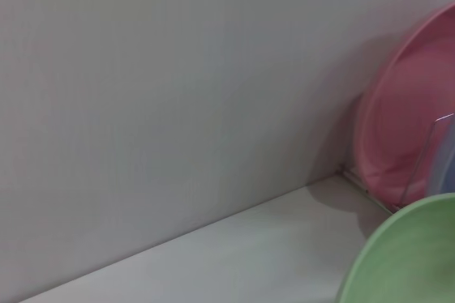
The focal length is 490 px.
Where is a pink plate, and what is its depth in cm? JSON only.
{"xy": [410, 123], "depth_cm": 47.0}
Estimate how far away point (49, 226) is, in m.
0.379
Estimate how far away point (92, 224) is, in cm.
40.1
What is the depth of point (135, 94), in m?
0.347
